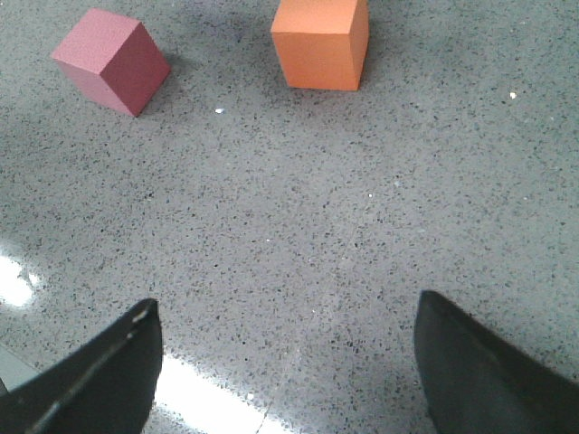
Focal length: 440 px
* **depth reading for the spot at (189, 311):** 0.32 m
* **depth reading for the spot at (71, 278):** 0.35 m
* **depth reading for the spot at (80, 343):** 0.32 m
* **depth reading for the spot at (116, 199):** 0.37 m
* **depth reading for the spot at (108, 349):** 0.09 m
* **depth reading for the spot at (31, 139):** 0.42 m
